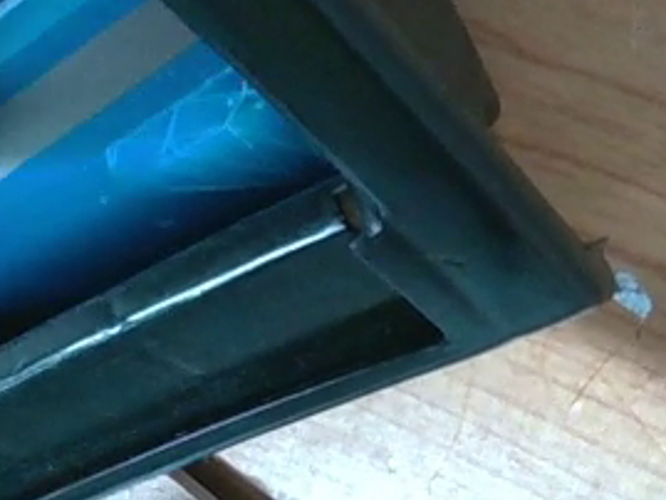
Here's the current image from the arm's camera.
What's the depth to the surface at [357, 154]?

About 2.9 in

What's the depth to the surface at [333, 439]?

About 5.6 in

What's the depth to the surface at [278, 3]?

About 2.5 in

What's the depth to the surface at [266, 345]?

About 3.9 in

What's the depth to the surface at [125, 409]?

About 4.3 in

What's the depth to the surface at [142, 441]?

About 4.5 in

